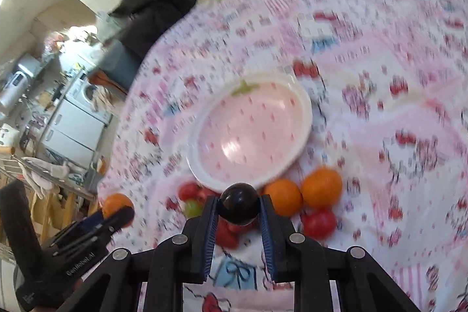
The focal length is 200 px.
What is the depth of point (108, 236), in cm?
15.5
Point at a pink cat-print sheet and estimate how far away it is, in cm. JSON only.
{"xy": [397, 55], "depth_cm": 18.7}
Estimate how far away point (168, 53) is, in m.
0.531
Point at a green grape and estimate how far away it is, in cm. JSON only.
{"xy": [193, 209], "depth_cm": 25.3}
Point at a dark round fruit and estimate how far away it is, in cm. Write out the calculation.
Position in the image: (238, 206)
Endpoints: (226, 220), (253, 188)
Apparent size = sqrt((253 - 226)^2 + (220 - 188)^2) = 42 px
Actual size: about 2.6 cm
Depth = focal length * actual size / apparent size = 200 * 2.6 / 42 = 12.4 cm
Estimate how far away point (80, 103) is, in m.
2.028
